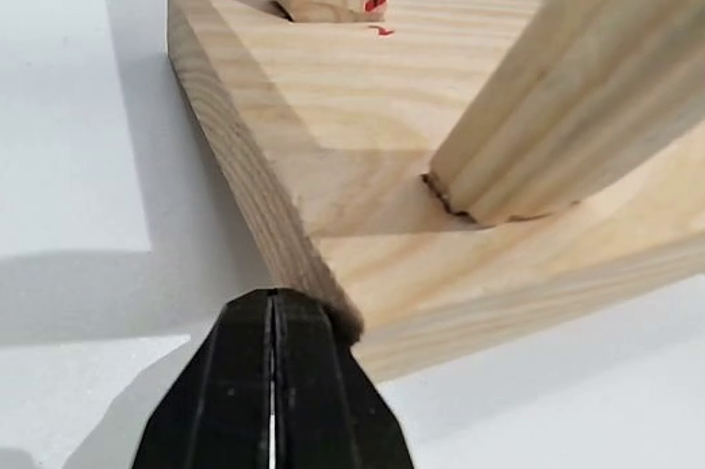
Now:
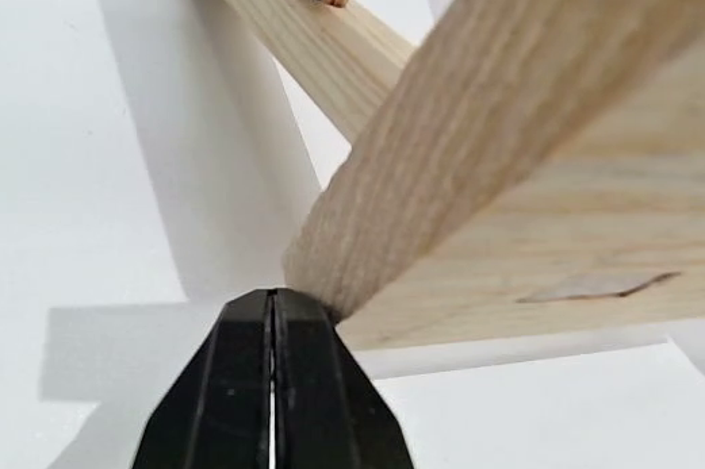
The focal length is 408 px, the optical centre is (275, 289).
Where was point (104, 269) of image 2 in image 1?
[56, 210]
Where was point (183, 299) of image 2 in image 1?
[143, 237]
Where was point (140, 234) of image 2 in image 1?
[92, 172]
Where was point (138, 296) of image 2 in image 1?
[94, 237]
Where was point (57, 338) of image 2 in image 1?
[10, 283]
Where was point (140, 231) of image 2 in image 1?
[92, 169]
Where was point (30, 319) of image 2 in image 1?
out of view
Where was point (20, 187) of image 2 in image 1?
out of view
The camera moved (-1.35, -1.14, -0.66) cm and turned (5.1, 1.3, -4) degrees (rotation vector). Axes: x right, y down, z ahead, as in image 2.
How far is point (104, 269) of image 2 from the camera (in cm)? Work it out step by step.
Match in image 1: (56, 210)
Lens distortion: small
Corrected for the turn = (56, 210) rotated by (-5.1, -1.3, 4) degrees = (52, 231)
Disparity in x = 52 - 104 = -52 px
Pixels from centre = 52 - 275 = -223 px
Depth = (focal length × move right - pixels from centre × move ahead) / disparity = (408 × (-1.35) - (-223) × (-0.66)) / (-52) = (-550.8 - 147.18) / (-52) = -697.98 / (-52) = 13.4 cm
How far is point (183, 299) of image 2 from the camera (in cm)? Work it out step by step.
Match in image 1: (143, 237)
Lens distortion: small
Corrected for the turn = (143, 237) rotated by (-5.1, -1.3, 4) degrees = (137, 264)
Disparity in x = 137 - 183 = -46 px
Pixels from centre = 137 - 275 = -138 px
Depth = (focal length × move right - pixels from centre × move ahead) / disparity = (408 × (-1.35) - (-138) × (-0.66)) / (-46) = (-550.8 - 91.08) / (-46) = -641.88 / (-46) = 14.0 cm
